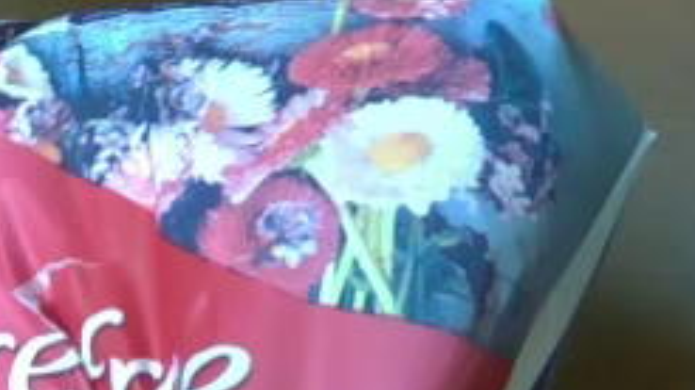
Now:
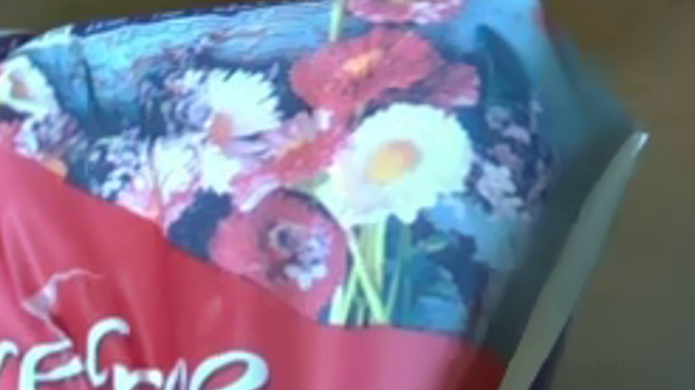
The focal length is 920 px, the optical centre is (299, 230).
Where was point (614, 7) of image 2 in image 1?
out of view
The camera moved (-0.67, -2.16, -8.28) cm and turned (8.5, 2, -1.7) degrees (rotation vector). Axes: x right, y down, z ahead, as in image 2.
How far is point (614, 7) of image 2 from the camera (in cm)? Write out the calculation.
In image 1: out of view, so can't triangulate
Estimated depth ~ 34.5 cm
